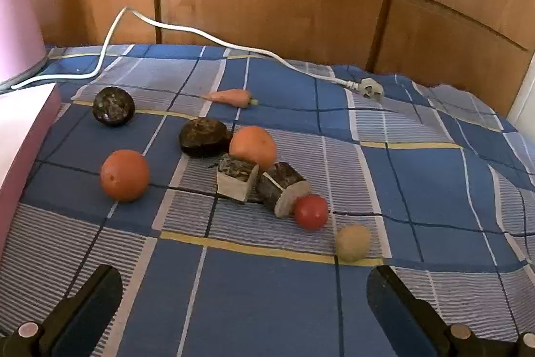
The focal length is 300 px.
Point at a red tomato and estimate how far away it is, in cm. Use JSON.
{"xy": [310, 210], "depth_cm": 20.6}
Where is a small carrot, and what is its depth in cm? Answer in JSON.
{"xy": [240, 99], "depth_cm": 32.8}
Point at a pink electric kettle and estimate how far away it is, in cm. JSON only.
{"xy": [14, 62], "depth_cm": 33.5}
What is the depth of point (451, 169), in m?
0.271
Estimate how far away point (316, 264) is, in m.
0.194
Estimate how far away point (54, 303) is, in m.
0.146
